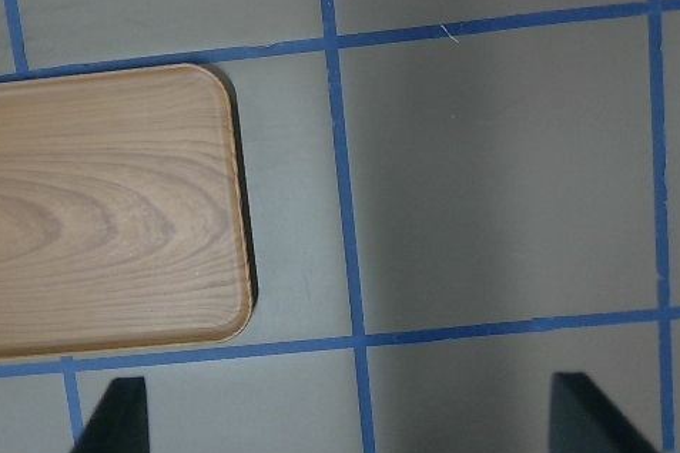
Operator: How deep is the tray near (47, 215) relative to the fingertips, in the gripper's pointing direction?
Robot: 369 millimeters
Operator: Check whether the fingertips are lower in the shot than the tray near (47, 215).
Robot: yes
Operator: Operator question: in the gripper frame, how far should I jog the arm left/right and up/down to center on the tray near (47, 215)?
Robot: 213 millimeters to the left / 34 millimeters down
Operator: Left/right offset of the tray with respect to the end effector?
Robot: 213 millimeters to the left
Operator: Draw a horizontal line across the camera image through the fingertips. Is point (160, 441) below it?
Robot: yes
